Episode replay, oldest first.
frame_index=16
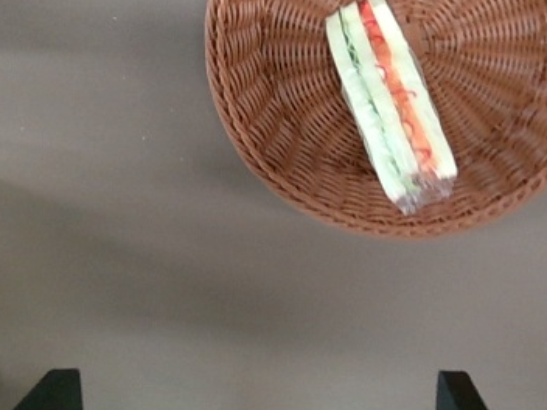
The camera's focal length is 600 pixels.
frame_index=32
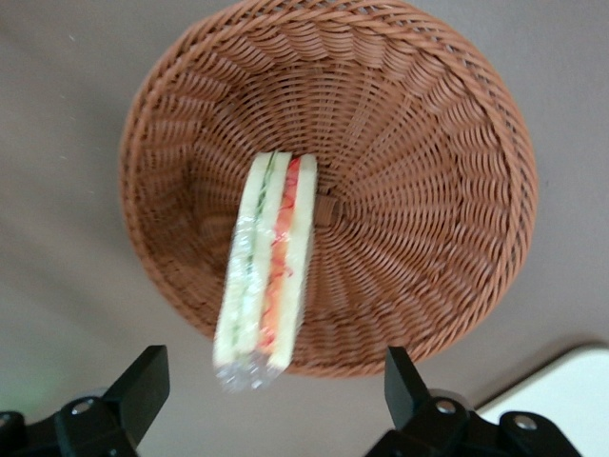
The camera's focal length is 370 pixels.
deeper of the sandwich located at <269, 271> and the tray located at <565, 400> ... The tray.
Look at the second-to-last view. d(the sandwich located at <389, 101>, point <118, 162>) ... 25 cm.
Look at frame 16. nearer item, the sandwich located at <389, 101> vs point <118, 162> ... The sandwich located at <389, 101>.
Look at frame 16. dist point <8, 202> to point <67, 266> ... 8 cm.
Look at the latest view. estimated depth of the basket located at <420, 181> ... 28 cm.
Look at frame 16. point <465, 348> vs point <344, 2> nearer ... Point <344, 2>.
